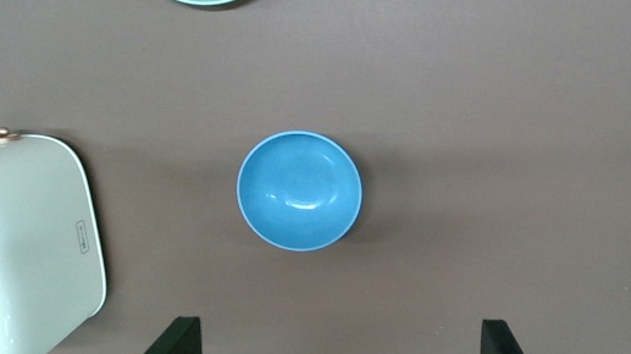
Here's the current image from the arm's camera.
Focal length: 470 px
TCP approach distance the blue bowl at (298,182):
39.5cm
sideways offset of the blue bowl at (298,182) from fingertips:
left by 7.9cm
